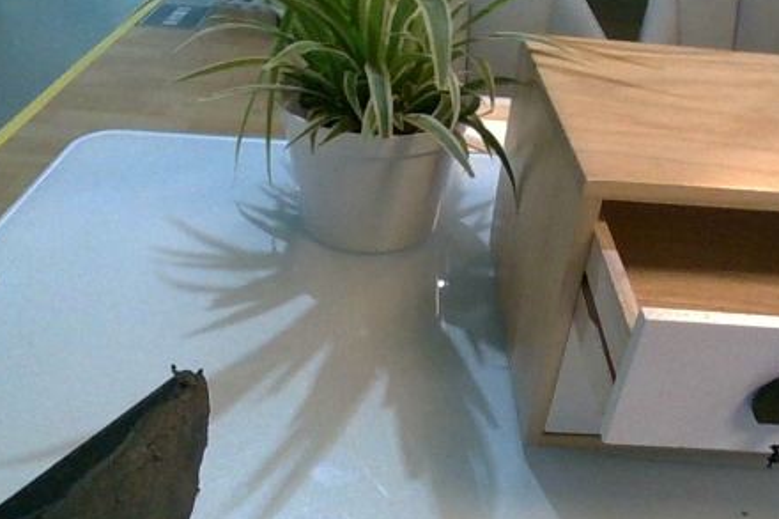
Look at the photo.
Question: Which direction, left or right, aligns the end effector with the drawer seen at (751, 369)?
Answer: Right.

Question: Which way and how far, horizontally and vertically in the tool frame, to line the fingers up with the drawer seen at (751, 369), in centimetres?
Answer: 13.3 centimetres to the right, then 13.1 centimetres down.

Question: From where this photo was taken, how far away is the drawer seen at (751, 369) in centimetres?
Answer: Approx. 31.2 centimetres.

